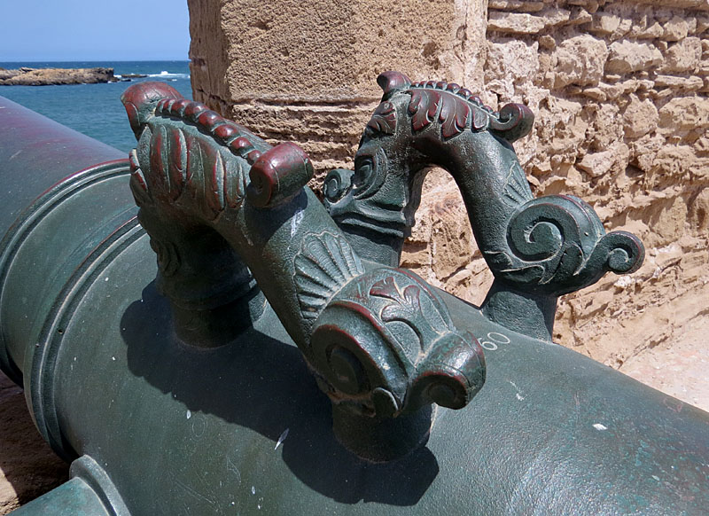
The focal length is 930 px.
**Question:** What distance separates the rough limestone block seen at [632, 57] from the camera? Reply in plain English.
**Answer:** Its depth is about 9.7 ft.

